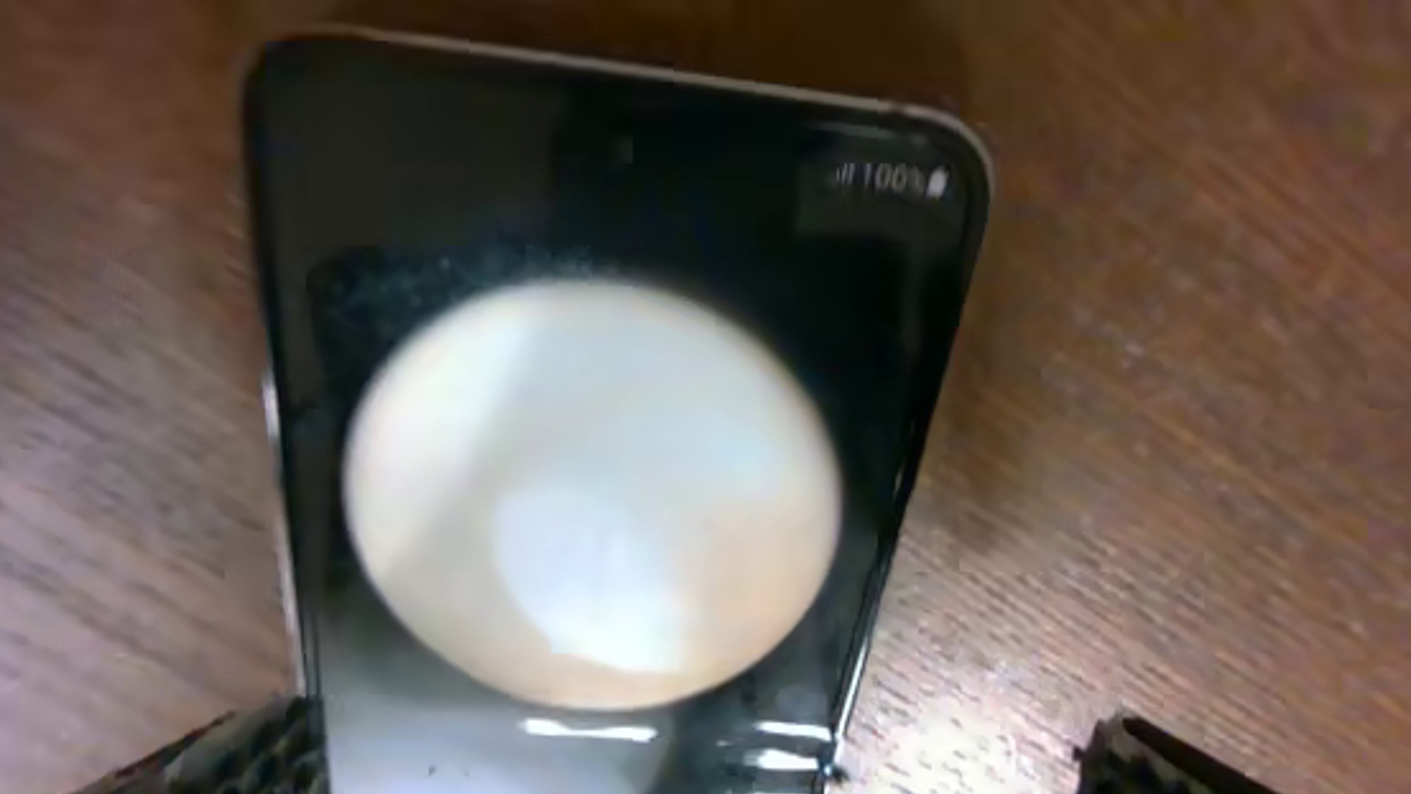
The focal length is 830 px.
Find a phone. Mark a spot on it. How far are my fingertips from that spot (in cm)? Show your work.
Where the fingertips would meet: pixel (706, 754), depth ≈ 9.5 cm
Phone: pixel (664, 205), depth ≈ 8.0 cm
Ahead = object depth − fingertip depth = 8.0 − 9.5 = -1.5 cm
Right of the fingertips ≈ -0.4 cm
Down from the fingertips ≈ -5.8 cm
Straight-line distance = √(ahead² + right² + down²) = √((-1.5)² + (-0.4)² + (-5.8)²) = 6.0 cm
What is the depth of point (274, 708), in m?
0.09
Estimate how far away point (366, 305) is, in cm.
8.4
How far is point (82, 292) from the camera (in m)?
0.09
